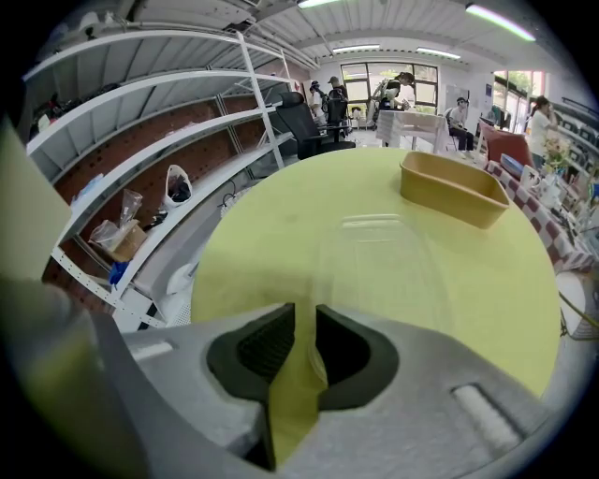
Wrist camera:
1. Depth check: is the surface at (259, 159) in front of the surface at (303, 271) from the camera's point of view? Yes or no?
no
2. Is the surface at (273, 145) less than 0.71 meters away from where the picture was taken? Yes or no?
no
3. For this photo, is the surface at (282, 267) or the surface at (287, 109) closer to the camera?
surface at (282, 267)
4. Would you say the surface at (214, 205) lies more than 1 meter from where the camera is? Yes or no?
yes
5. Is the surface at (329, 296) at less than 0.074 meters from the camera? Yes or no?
no
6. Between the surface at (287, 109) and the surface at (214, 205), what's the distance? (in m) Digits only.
1.39
